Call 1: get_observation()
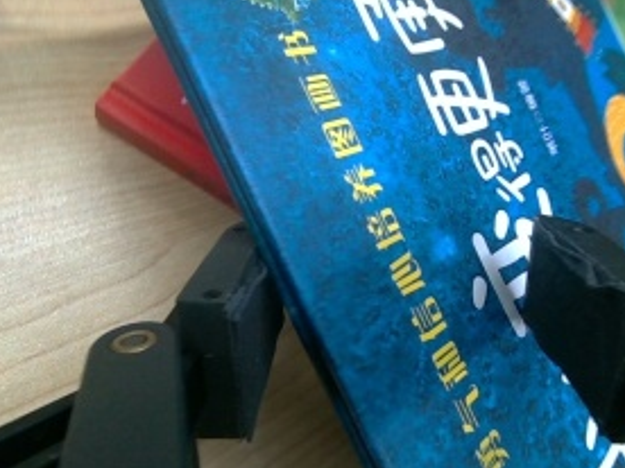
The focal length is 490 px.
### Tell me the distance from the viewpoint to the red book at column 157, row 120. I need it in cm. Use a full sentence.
Relative to the camera, the red book at column 157, row 120 sits at a depth of 14.0 centimeters.

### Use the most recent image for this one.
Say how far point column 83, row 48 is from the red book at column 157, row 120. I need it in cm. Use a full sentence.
The distance separating point column 83, row 48 and the red book at column 157, row 120 is roughly 3.3 centimeters.

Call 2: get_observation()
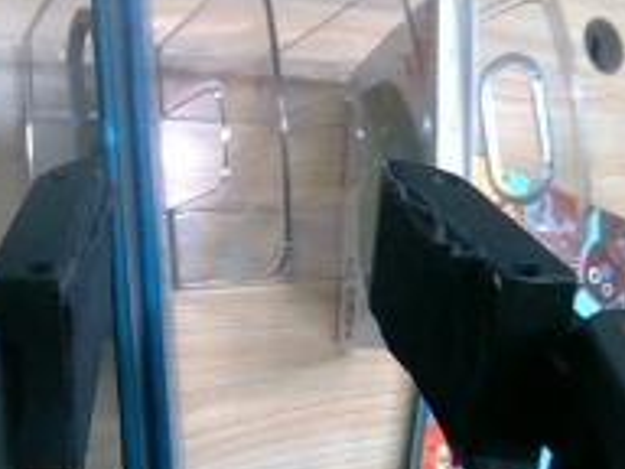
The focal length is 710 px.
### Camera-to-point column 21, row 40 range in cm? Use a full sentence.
From the lens, point column 21, row 40 is about 36.3 centimeters away.

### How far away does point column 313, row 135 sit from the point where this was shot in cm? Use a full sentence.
Point column 313, row 135 appears at a camera distance of 46.8 centimeters.

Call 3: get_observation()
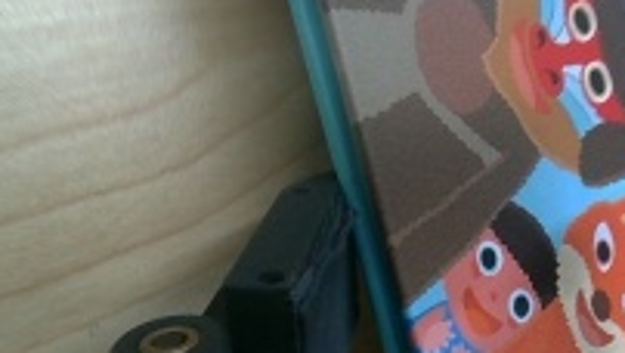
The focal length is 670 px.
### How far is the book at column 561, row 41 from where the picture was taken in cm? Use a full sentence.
In camera coordinates, the book at column 561, row 41 has a depth of 11.5 centimeters.

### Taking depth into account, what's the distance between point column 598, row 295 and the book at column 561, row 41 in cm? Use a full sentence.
From point column 598, row 295 to the book at column 561, row 41 it is 4.8 centimeters.

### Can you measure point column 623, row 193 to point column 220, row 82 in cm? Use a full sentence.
A straight line from point column 623, row 193 to point column 220, row 82 would be 7.9 centimeters long.

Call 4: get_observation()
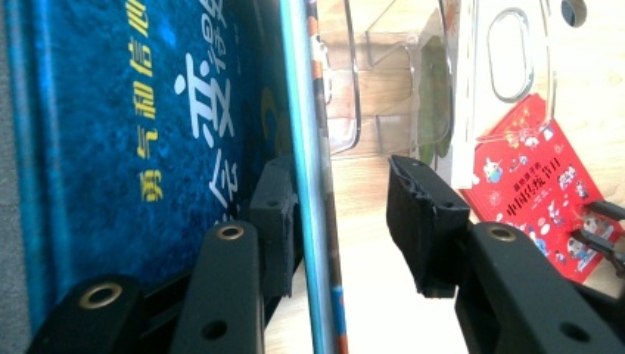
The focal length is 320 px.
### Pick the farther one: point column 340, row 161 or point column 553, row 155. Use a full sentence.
Between point column 553, row 155 and point column 340, row 161, the one that lies farther from the camera is point column 553, row 155.

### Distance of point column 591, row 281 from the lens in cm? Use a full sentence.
Relative to the camera, point column 591, row 281 sits at a depth of 45.4 centimeters.

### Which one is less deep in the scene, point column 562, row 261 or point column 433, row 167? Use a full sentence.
Of point column 562, row 261 and point column 433, row 167, the shallower in depth is point column 433, row 167.

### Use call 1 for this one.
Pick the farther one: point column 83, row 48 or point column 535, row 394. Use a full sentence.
Ranking point column 83, row 48 and point column 535, row 394 by depth, the farther comes out as point column 83, row 48.

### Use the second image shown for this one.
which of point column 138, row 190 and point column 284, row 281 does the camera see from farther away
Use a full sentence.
Of point column 138, row 190 and point column 284, row 281, the more distant from the viewpoint is point column 284, row 281.

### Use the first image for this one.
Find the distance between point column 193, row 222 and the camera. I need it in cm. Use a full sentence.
The z-distance from the camera to point column 193, row 222 is 14.7 centimeters.

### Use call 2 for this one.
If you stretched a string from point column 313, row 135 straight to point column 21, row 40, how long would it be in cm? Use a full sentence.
The distance separating point column 313, row 135 and point column 21, row 40 is roughly 19.4 centimeters.

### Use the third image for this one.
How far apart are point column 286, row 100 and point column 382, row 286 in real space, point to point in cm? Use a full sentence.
The straight-line distance between point column 286, row 100 and point column 382, row 286 is 3.7 centimeters.

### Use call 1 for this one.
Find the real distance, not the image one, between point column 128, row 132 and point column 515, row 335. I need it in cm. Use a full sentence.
The segment joining point column 128, row 132 and point column 515, row 335 has a length of 11.3 centimeters.

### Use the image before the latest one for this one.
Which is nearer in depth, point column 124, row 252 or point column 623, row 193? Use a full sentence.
Of point column 124, row 252 and point column 623, row 193, the camera is closer to point column 124, row 252.

